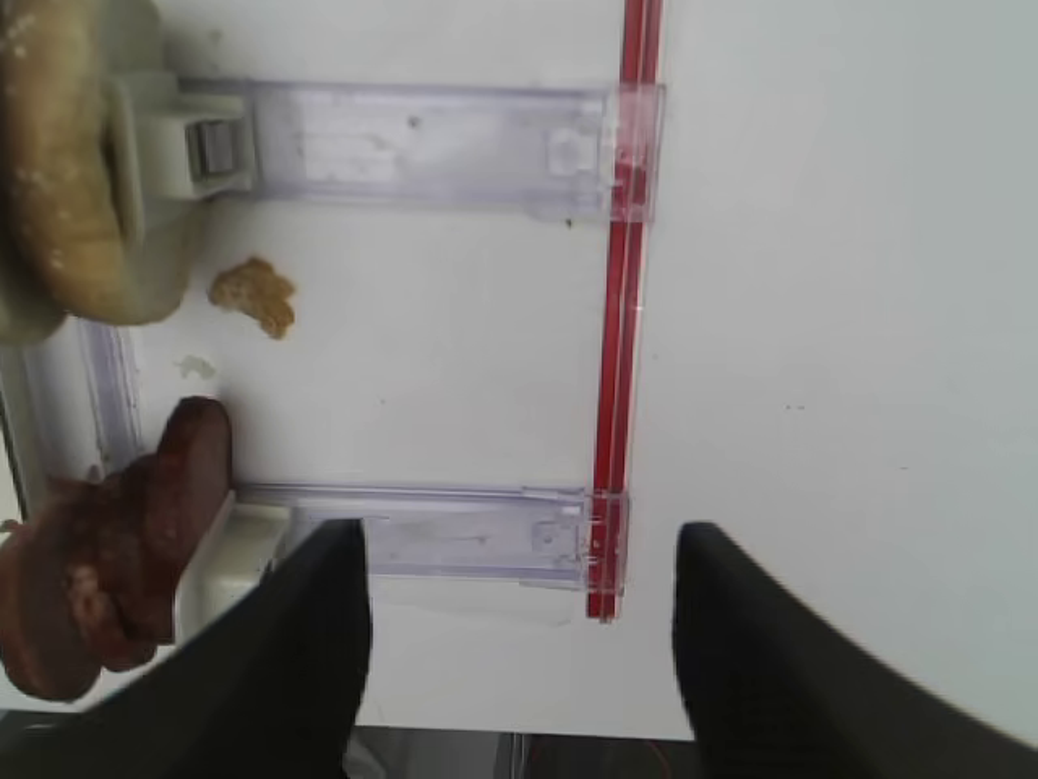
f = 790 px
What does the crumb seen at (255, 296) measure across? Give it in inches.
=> Around 1 in across.
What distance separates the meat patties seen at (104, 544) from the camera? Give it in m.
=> The camera is 0.22 m from the meat patties seen at (104, 544).
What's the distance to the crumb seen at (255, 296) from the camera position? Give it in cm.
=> Its depth is about 25 cm.
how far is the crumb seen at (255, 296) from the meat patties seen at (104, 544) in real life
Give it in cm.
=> Straight line: 8 cm.
